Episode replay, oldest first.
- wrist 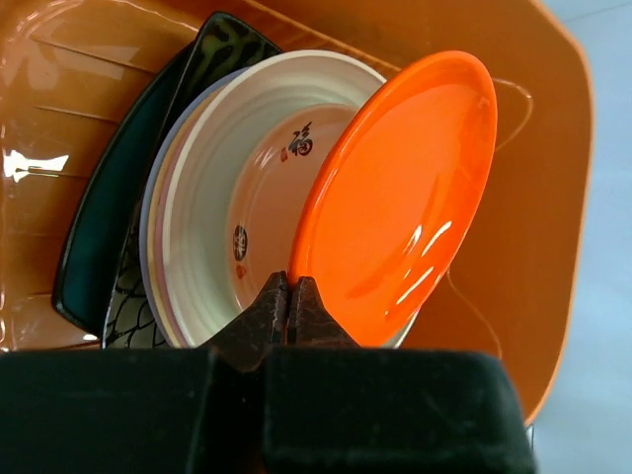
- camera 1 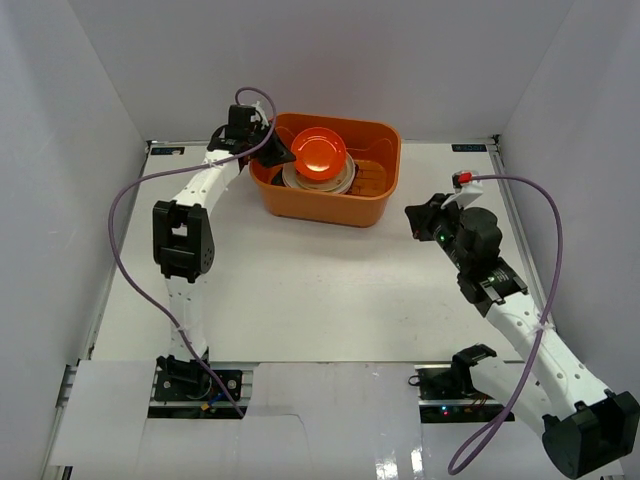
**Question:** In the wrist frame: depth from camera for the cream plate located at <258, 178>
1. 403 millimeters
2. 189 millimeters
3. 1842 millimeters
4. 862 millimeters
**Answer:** 2. 189 millimeters

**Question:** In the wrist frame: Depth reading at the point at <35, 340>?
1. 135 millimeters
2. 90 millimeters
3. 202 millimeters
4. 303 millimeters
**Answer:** 3. 202 millimeters

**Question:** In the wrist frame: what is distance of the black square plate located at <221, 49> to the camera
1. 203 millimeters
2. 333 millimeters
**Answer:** 1. 203 millimeters

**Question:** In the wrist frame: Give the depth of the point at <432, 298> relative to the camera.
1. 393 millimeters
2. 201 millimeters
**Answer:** 1. 393 millimeters

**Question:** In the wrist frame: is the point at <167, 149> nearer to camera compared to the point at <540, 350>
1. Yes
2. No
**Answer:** 1. Yes

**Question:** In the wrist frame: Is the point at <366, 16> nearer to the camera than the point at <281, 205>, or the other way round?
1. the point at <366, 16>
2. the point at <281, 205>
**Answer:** 2. the point at <281, 205>

